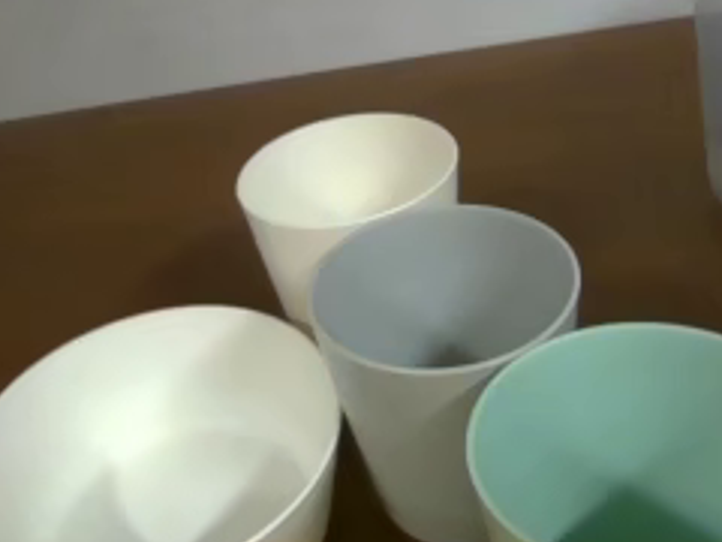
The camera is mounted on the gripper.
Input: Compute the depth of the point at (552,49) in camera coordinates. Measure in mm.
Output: 588 millimeters.
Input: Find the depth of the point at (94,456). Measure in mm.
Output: 352 millimeters.
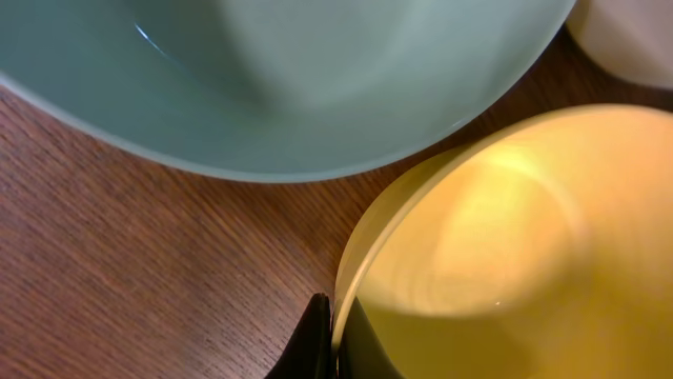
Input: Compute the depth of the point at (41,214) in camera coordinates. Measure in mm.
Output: 94 millimeters.
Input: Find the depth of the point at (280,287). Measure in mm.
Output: 114 millimeters.
